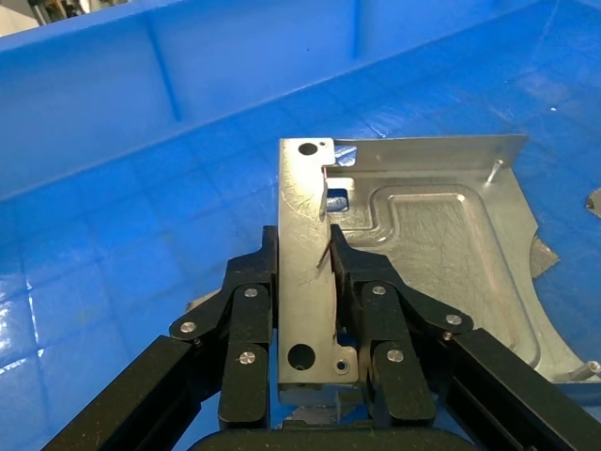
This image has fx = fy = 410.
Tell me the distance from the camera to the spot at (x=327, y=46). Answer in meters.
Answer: Approx. 0.328 metres.
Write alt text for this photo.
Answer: A black robotic gripper holds a silvery metal part by its edge inside a blue plastic bin.
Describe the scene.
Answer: A black two-fingered gripper is closed around the raised edge of a silvery sheet-metal part. The part has holes, a recessed panel and small posts. It sits in a blue plastic bin, with another bit of metal at the right edge.
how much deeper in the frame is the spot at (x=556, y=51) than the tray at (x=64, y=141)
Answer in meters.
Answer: Approx. 0.117 metres.
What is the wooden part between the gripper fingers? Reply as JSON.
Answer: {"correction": "The part between the fingers is metal, not wooden", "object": "silvery sheet-metal part with holes"}
